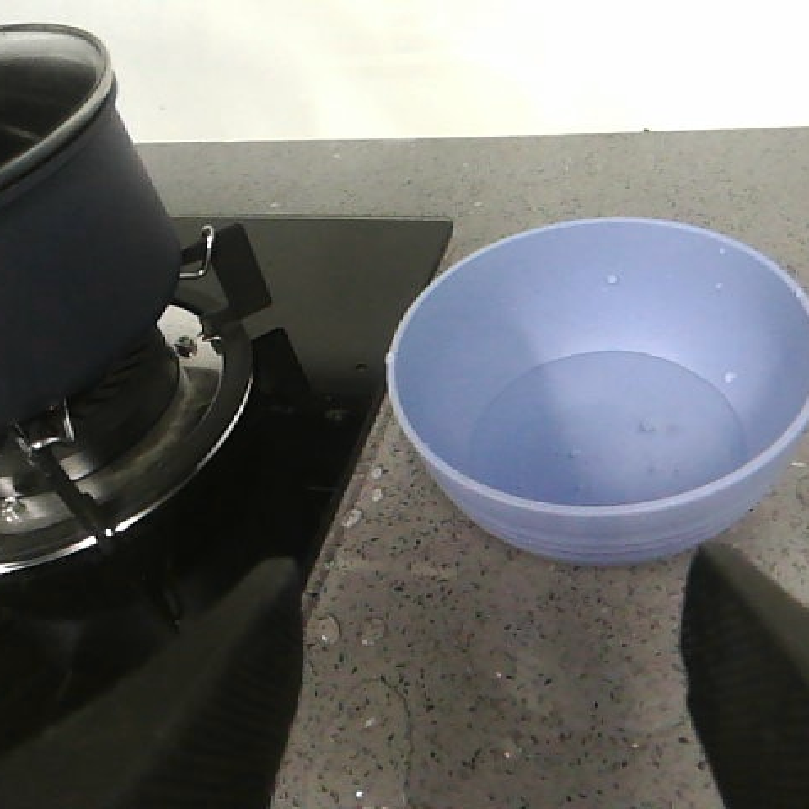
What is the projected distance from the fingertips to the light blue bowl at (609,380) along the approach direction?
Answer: roughly 22.3 centimeters
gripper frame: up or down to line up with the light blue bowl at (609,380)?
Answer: down
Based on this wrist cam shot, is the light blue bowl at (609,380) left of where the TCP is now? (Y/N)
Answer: N
